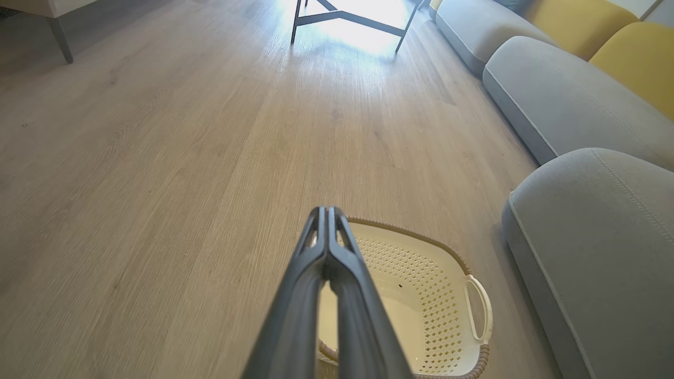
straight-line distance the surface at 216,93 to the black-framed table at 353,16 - 978 mm.
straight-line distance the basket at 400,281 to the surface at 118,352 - 525 mm.
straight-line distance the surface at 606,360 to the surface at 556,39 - 2103 mm.
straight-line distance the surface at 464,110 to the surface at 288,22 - 1092 mm.
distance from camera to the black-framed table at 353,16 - 1439 mm.
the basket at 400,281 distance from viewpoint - 574 mm.
